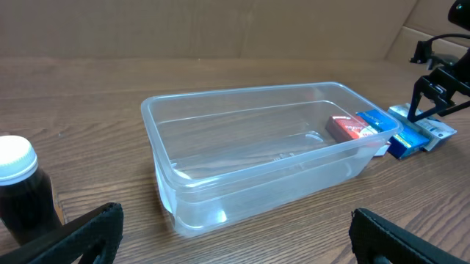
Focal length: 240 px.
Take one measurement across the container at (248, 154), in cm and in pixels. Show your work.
Real span ≈ 15.7 cm
Edge pixels: (264, 87), (289, 201)
Span in the image = √((289 − 264)² + (201 − 87)²) = 117 px
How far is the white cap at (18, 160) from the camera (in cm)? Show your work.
Real span ≈ 3.2 cm
Edge pixels: (18, 136), (18, 181)
Span in the image = 181 − 136 = 45 px
Depth = focal length × real span ÷ span in the image = 240 × 3.2 ÷ 45 = 17.1 cm
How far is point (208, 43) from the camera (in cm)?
61.7
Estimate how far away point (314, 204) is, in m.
0.312
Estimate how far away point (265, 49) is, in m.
0.698
